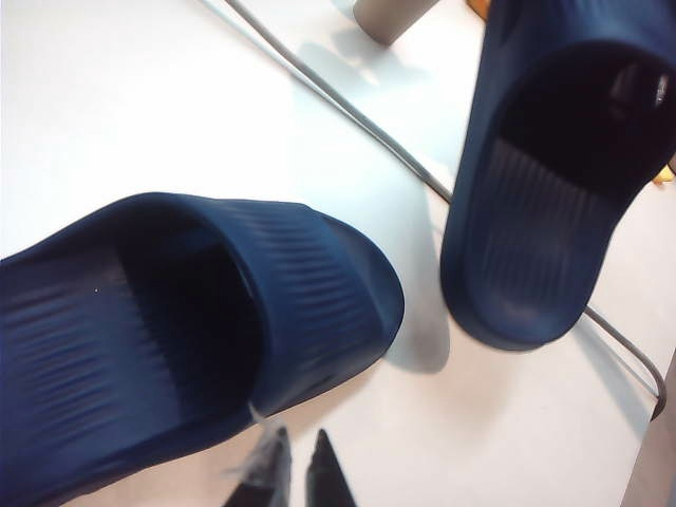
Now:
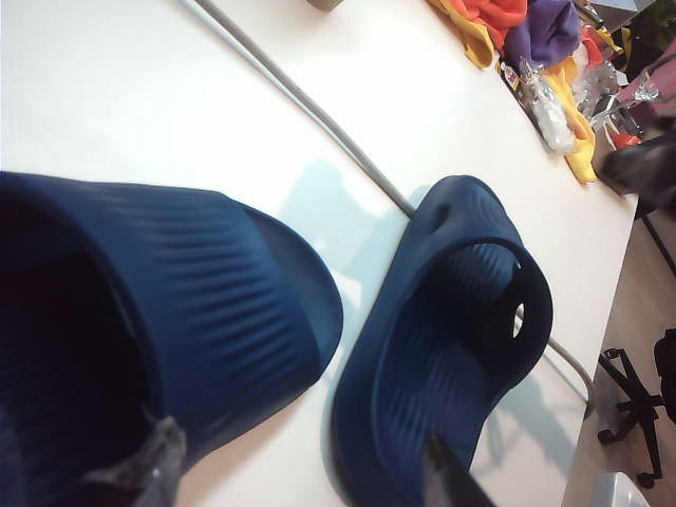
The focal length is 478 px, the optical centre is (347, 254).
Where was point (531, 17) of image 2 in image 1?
hidden
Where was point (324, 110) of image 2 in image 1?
[386, 132]
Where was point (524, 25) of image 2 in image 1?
hidden
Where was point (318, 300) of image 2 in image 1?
[382, 289]
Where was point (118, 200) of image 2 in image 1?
[236, 210]
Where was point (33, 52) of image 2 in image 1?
[164, 107]
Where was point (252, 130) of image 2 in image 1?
[326, 154]
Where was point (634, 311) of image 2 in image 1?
out of view
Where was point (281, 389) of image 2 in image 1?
[353, 352]
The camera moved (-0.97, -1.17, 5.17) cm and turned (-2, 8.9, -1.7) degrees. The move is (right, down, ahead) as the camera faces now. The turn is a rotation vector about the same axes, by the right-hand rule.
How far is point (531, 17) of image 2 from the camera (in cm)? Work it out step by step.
Match in image 1: hidden, so can't triangulate
Depth ≈ 72.7 cm
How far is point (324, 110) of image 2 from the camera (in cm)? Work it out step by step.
Match in image 1: (386, 132)
Lens distortion: small
Without the rotation = (386, 132) rotated by (2, -8.9, 1.7) degrees = (316, 114)
Shift in x = 316 - 324 = -8 px, too small to triangulate
Depth ≈ 35.9 cm
